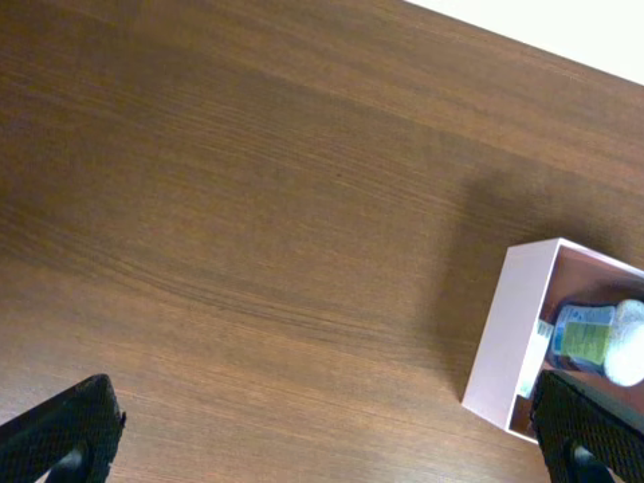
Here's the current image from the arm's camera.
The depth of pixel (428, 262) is 49.6 centimetres.
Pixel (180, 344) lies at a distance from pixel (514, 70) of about 51.2 centimetres.
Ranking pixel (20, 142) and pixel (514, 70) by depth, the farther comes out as pixel (514, 70).
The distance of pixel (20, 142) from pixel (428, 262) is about 46.1 centimetres.
